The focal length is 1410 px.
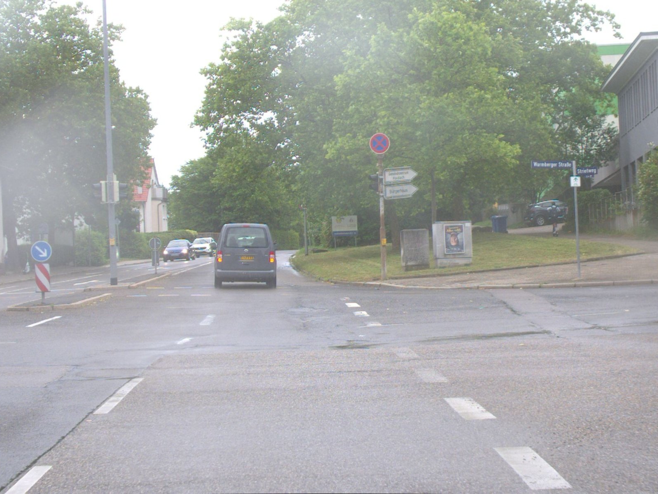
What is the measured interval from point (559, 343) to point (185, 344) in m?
5.46

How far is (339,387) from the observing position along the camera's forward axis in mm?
14507

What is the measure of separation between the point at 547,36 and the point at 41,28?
26560mm

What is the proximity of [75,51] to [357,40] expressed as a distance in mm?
20752

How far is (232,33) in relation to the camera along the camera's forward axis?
6140cm

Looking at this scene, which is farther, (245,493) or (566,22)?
(566,22)

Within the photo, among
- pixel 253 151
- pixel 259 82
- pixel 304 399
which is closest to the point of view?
pixel 304 399

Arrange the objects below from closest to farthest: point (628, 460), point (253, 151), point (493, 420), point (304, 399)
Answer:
point (628, 460) < point (493, 420) < point (304, 399) < point (253, 151)

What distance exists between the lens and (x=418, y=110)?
48865 mm

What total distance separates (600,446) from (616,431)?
0.75 m

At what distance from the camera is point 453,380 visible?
14719 mm

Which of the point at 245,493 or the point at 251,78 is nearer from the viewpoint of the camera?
the point at 245,493

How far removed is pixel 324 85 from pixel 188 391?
154 feet

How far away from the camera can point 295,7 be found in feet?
204

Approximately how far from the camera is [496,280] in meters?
39.4

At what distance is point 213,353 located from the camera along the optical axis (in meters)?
19.2

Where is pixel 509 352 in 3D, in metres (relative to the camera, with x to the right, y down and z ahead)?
(2.32, 1.34, 18.09)

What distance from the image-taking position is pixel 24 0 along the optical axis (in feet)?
241

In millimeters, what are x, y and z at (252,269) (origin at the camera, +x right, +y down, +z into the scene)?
(-2102, 622, 38638)

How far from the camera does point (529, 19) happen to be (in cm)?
7368

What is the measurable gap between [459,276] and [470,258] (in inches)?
79.3

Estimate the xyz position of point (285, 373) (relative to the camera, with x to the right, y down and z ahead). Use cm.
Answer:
(-49, 143, 1601)

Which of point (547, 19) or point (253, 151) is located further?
point (547, 19)
